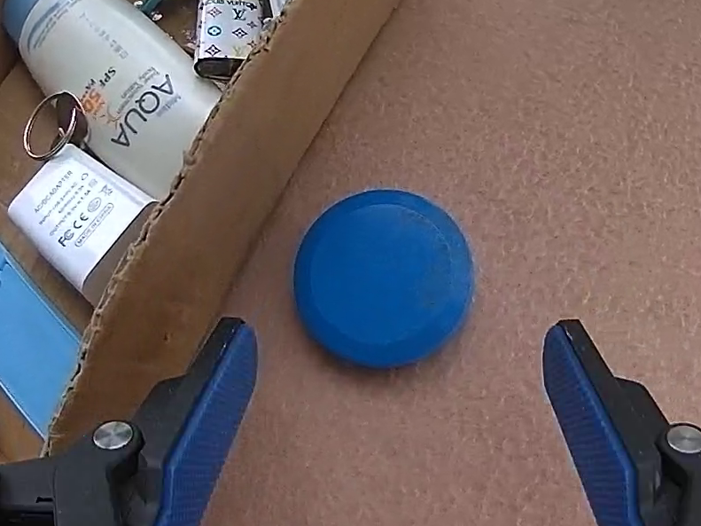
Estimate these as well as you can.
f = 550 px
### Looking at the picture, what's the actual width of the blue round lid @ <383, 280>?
approximately 0.049 m

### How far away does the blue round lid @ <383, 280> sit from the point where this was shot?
approximately 0.145 m

